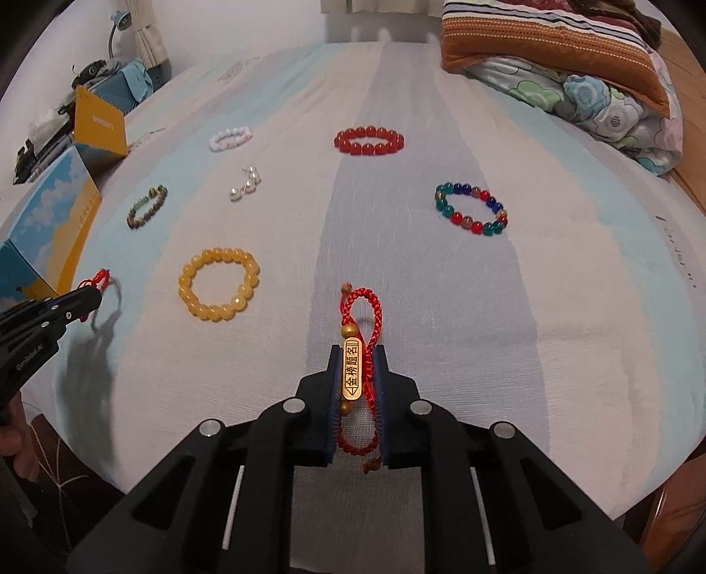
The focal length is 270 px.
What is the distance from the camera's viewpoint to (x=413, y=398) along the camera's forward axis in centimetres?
8.3

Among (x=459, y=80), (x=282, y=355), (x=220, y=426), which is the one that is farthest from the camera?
(x=459, y=80)

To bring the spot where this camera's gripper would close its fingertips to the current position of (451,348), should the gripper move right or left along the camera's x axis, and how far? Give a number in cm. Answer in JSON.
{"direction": "right", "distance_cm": 5.6}

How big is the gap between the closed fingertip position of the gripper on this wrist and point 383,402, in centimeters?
5.0

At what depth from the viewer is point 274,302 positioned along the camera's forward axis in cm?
17.8

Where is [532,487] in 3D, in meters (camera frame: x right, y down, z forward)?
(0.044, 0.051, 0.044)

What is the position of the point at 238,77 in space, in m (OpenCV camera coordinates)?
(-0.409, -0.710, 0.649)

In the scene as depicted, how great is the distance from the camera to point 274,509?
3.9cm

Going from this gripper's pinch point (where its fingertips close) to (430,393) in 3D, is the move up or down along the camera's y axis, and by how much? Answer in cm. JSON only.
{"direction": "down", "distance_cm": 2.4}

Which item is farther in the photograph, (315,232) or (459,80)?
(459,80)

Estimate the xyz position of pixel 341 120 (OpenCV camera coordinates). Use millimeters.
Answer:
(-26, -246, 350)

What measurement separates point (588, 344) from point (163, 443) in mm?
310

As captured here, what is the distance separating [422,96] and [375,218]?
0.41m

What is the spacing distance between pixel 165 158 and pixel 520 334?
1.758ft

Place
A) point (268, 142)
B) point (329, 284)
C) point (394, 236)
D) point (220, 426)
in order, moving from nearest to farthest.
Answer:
point (220, 426)
point (329, 284)
point (394, 236)
point (268, 142)

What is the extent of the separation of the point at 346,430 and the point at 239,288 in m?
0.12

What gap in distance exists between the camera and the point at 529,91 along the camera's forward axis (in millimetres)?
477

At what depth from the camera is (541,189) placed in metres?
0.25

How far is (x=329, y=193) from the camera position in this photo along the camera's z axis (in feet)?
0.79

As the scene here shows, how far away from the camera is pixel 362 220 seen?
219 mm

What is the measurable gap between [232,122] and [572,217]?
1.790 ft

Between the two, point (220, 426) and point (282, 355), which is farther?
point (282, 355)

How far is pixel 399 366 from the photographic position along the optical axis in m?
0.15

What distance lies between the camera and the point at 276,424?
0.214 feet

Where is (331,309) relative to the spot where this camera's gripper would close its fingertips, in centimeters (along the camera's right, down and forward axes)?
(-1.9, -2.2, 4.5)

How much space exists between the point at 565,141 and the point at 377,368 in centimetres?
58.9

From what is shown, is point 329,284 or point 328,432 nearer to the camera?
point 328,432
